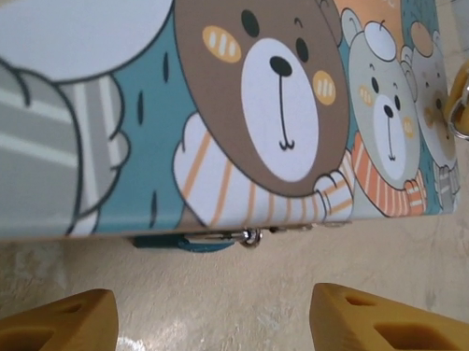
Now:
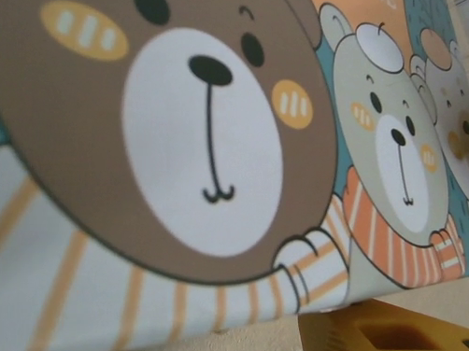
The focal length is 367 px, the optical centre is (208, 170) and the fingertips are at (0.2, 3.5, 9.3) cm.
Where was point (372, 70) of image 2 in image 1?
[374, 60]
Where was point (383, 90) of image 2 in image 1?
[380, 75]
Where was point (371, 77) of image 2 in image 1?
[373, 66]
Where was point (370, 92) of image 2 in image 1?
[371, 77]
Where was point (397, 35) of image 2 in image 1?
[393, 30]
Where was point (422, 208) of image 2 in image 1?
[401, 163]
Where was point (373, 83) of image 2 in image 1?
[374, 70]
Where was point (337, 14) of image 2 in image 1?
[353, 16]
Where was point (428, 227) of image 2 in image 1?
[403, 176]
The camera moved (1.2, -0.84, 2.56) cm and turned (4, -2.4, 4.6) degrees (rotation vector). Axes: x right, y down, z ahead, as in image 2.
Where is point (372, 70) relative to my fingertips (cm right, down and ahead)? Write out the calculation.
Match in image 1: (374, 60)
Lens distortion: small
Corrected for the turn = (374, 60) rotated by (-4, 2.4, -4.6) degrees = (381, 72)
Disparity in x = 381 − 372 = 9 px, too small to triangulate
Depth ≈ 7.6 cm
Right of the camera = (x − centre x) × depth / focal length = (372 − 208) × 7.6 / 367 = 3.4 cm
Down from the camera = (y − centre y) × depth / focal length = (70 − 170) × 7.6 / 367 = -2.1 cm
Offset = (right, down, depth) − fingertips = (3.4, -2.1, 7.6) − (0.2, 3.5, 9.3) = (3.2, -5.6, -1.7) cm
Between the fingers? no
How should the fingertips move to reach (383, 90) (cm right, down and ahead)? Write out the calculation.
Match in image 1: (380, 75)
Lens distortion: small
Corrected for the turn = (380, 75) rotated by (-4, 2.4, -4.6) degrees = (389, 86)
Disparity in x = 389 − 383 = 6 px, too small to triangulate
Depth ≈ 7.7 cm
Right of the camera = (x − centre x) × depth / focal length = (383 − 208) × 7.7 / 367 = 3.7 cm
Down from the camera = (y − centre y) × depth / focal length = (90 − 170) × 7.7 / 367 = -1.7 cm
Offset = (right, down, depth) − fingertips = (3.7, -1.7, 7.7) − (0.2, 3.5, 9.3) = (3.5, -5.2, -1.6) cm
Between the fingers? no
